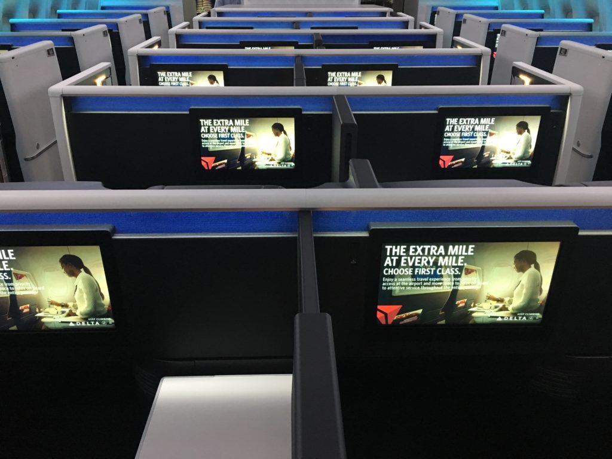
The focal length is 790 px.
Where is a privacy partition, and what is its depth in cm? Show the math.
Location: (314, 132)
Opposite edges: (57, 132), (575, 128)
Size in pixels = sqrt((575 - 57)^2 + (132 - 128)^2) = 518 px
Actual size ≈ 189.9 cm
Distance from the camera = focal length * actual size / size in pixels = 790 * 189.9 / 518 = 289.6 cm
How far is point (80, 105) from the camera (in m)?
2.895
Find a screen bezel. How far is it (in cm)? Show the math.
Location: (470, 236)
Opposite edges: (367, 282), (571, 263)
Size in pixels = sqrt((571 - 367)^2 + (282 - 263)^2) = 205 px
Actual size ≈ 46.5 cm
Distance from the camera = focal length * actual size / size in pixels = 790 * 46.5 / 205 = 179.2 cm
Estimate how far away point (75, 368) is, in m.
1.950
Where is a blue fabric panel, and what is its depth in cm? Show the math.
Location: (194, 101)
Opposite edges: (73, 103), (331, 101)
Size in pixels = sqrt((331 - 73)^2 + (103 - 101)^2) = 258 px
Actual size ≈ 94.9 cm
Distance from the camera = focal length * actual size / size in pixels = 790 * 94.9 / 258 = 290.6 cm
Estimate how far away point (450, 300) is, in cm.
185.0
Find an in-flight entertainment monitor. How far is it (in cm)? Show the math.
Location: (465, 274)
Opposite edges: (370, 281), (566, 266)
Size in pixels = sqrt((566 - 370)^2 + (281 - 266)^2) = 197 px
Actual size ≈ 45.4 cm
Distance from the camera = focal length * actual size / size in pixels = 790 * 45.4 / 197 = 182.1 cm
